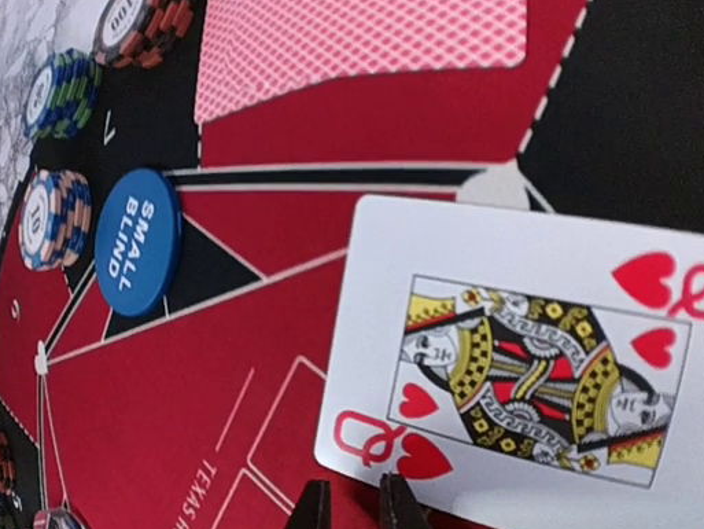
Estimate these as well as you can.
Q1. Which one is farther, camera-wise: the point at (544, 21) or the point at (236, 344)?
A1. point at (236, 344)

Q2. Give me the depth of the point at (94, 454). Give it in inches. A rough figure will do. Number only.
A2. 6

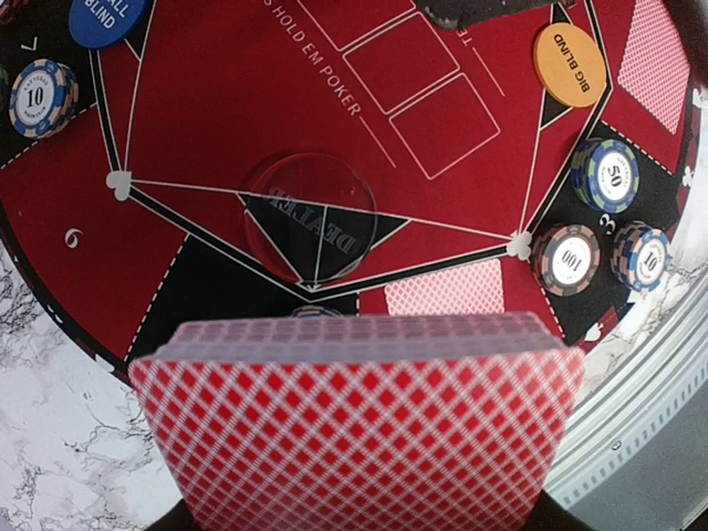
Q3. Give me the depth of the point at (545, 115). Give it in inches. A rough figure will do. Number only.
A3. 7

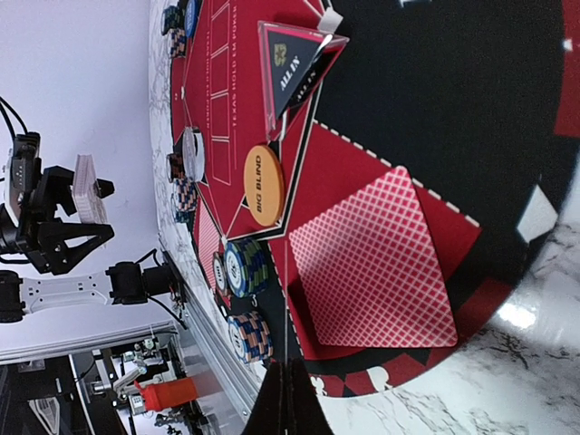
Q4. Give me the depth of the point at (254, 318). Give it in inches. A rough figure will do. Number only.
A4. 9

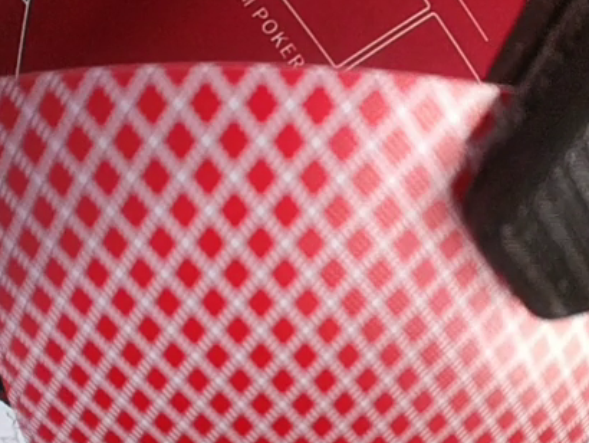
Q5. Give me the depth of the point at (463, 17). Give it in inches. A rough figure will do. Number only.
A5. 7

